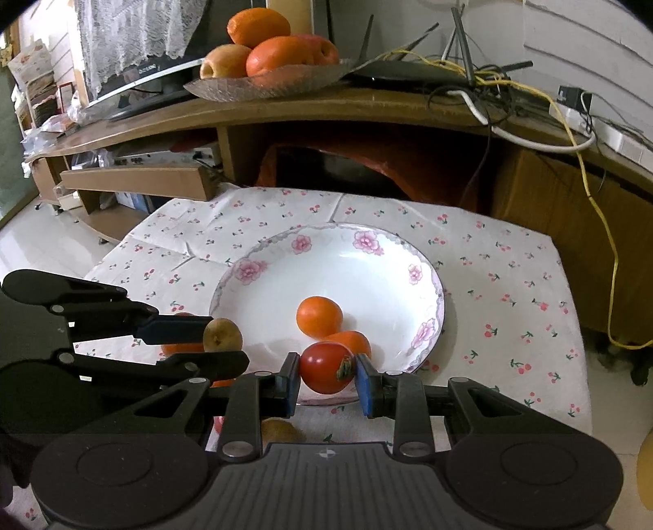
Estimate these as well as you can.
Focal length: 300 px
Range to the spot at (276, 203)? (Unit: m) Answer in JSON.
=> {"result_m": 0.397}
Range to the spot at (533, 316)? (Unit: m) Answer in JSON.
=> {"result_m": 0.231}
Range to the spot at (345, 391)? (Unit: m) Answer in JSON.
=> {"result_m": 0.185}
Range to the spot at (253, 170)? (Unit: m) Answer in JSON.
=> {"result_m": 0.466}
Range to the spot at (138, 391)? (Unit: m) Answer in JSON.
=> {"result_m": 0.102}
